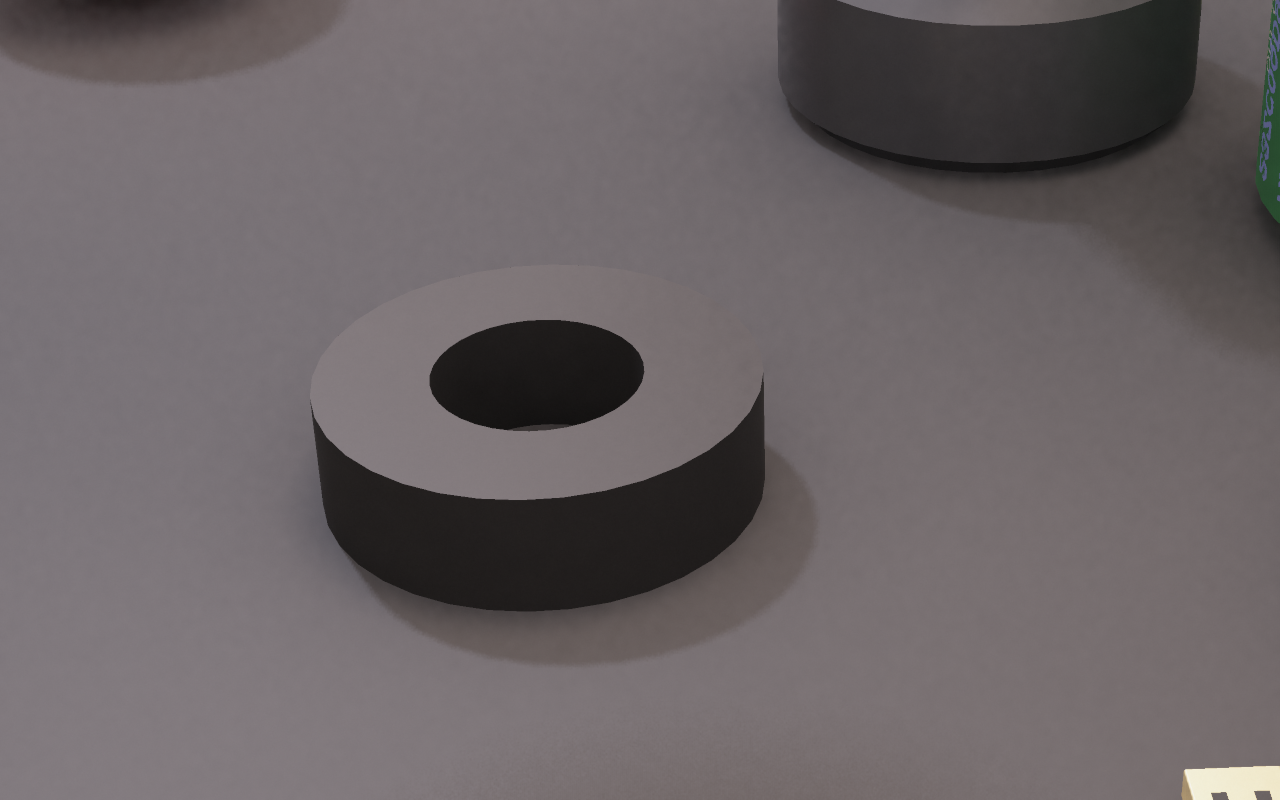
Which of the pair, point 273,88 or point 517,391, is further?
point 273,88

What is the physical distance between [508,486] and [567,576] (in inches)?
0.62

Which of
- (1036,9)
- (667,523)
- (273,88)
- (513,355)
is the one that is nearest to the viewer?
(667,523)

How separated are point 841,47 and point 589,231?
0.191 feet

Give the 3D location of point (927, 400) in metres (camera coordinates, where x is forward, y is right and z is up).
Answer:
(0.407, 0.046, 0.000)

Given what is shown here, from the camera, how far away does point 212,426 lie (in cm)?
40.9

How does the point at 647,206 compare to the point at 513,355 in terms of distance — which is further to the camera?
the point at 647,206

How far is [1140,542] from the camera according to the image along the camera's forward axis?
372mm

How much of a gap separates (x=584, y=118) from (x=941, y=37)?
0.078 m

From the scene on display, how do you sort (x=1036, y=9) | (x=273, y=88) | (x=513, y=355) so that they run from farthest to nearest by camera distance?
1. (x=273, y=88)
2. (x=1036, y=9)
3. (x=513, y=355)

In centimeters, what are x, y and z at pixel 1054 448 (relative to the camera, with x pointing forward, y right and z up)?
(39.4, 6.4, -0.7)

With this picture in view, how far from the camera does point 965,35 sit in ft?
1.496

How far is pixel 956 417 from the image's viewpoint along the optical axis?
403 mm

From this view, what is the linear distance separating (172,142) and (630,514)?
0.586 feet

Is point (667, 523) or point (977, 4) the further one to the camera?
point (977, 4)

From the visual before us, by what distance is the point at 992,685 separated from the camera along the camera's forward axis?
13.59 inches

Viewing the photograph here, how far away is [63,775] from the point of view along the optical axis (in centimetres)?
33.6

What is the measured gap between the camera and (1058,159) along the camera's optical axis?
1.540 feet

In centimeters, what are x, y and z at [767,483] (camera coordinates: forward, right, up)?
(38.9, 1.9, -1.3)

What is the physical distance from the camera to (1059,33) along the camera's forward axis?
45.6 centimetres

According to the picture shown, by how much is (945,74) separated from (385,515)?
0.153m

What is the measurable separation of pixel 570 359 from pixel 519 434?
0.033 meters

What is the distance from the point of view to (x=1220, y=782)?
0.317 meters
